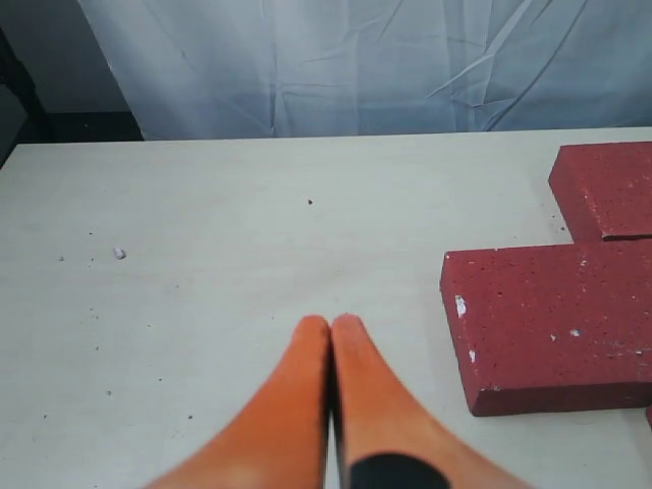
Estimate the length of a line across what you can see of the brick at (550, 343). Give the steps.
True size ≈ 12.8 cm
Endpoints: (545, 246), (554, 411)
Size in the image = √((554 - 545)² + (411 - 246)²) = 165 px
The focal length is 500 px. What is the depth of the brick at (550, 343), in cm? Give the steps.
Distance = focal length × true size / size in the image = 500 × 12.8 / 165 = 38.8 cm
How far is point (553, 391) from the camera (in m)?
0.348
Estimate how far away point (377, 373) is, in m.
0.088
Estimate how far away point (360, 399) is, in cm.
8.0
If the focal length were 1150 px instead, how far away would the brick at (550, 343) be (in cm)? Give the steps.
Distance = focal length × true size / size in the image = 1150 × 12.8 / 165 = 89.2 cm
